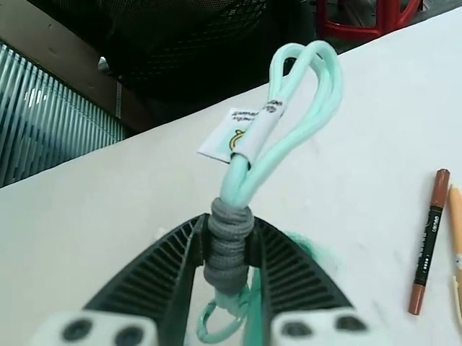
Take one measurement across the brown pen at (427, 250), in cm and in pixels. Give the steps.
Actual span ≈ 14.8 cm
Edge pixels: (414, 314), (444, 169)
Span in the image = √((444 - 414)² + (314 - 169)²) = 148 px
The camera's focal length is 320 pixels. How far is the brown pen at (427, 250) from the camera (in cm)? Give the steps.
Distance = focal length · actual span / span in the image = 320 · 14.8 / 148 = 32.0 cm
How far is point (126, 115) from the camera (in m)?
1.60
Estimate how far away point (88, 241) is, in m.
0.49
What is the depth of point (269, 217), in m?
0.39
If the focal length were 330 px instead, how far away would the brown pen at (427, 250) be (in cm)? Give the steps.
Distance = focal length · actual span / span in the image = 330 · 14.8 / 148 = 33.0 cm
